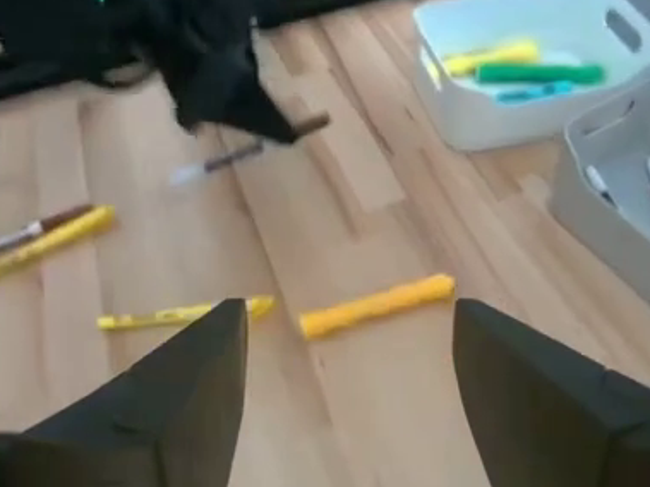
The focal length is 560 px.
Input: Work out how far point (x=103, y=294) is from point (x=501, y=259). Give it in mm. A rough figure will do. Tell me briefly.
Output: Just about 322 mm.
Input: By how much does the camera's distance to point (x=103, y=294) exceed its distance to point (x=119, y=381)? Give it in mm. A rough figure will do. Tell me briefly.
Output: 377 mm behind.
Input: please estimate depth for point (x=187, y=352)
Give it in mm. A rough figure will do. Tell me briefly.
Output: Approximately 77 mm.
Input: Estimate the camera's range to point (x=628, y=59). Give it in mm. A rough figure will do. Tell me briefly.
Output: Approximately 521 mm.
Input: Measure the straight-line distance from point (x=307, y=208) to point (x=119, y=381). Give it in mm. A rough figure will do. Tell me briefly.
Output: 424 mm
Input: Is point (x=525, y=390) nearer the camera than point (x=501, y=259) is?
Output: yes
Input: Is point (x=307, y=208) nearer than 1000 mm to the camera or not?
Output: yes
